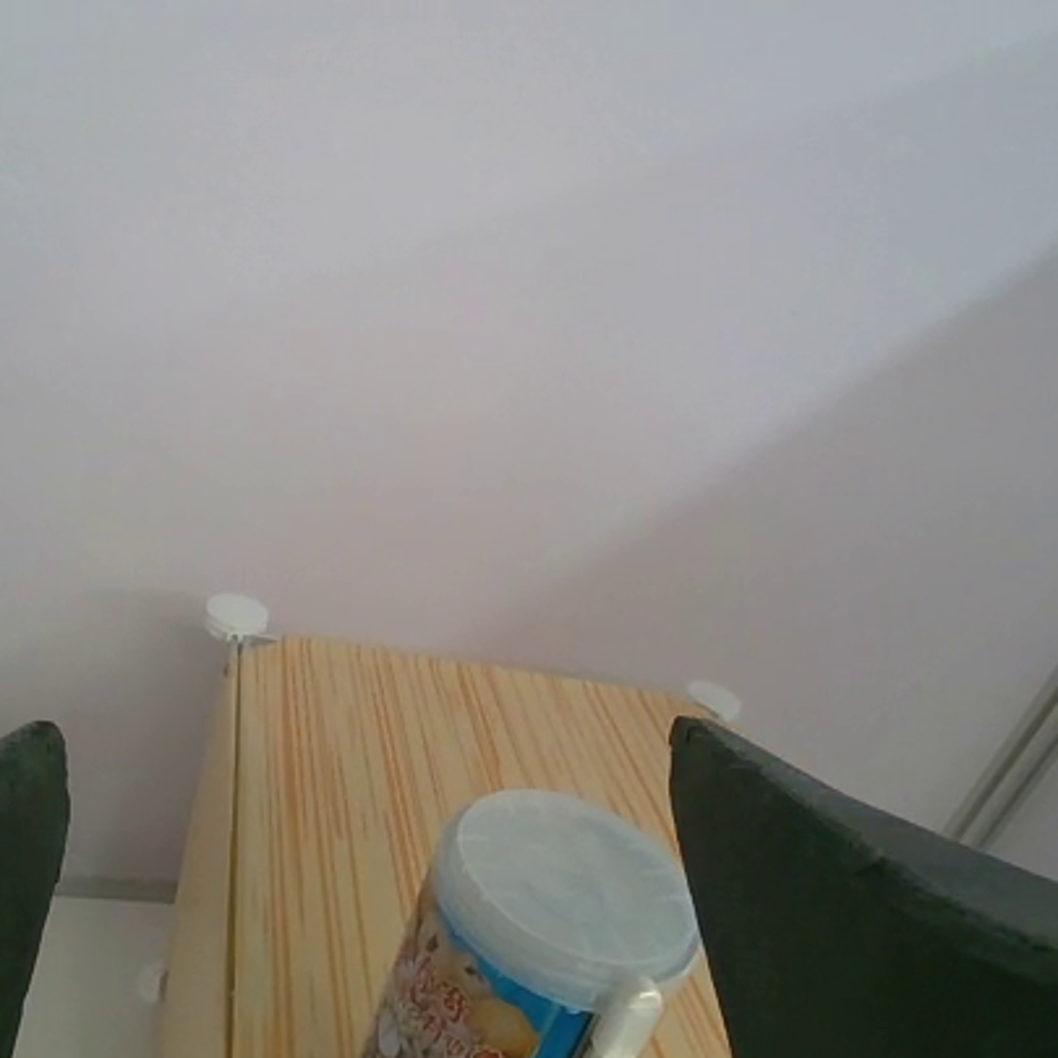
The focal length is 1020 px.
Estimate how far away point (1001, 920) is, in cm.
7.6
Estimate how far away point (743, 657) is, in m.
0.805
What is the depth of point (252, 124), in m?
0.544
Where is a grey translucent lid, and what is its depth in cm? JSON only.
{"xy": [557, 884], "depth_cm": 23.3}
